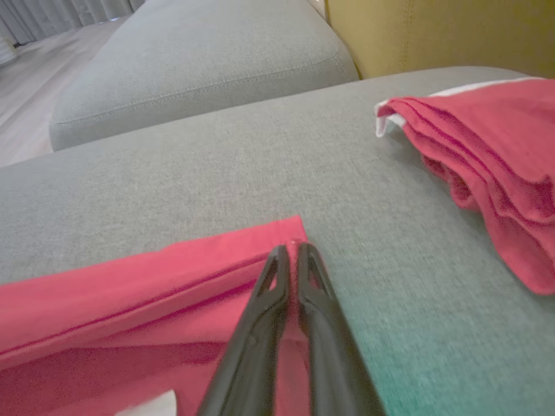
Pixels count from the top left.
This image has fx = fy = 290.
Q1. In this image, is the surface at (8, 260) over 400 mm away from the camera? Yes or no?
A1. No.

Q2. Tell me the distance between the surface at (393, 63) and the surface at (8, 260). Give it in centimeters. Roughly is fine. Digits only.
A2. 49

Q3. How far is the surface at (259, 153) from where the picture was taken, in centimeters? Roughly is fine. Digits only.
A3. 23

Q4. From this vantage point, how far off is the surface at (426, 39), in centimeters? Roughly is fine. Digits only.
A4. 38

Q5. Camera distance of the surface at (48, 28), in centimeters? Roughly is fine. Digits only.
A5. 308

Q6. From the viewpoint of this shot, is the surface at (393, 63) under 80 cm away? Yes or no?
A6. Yes.

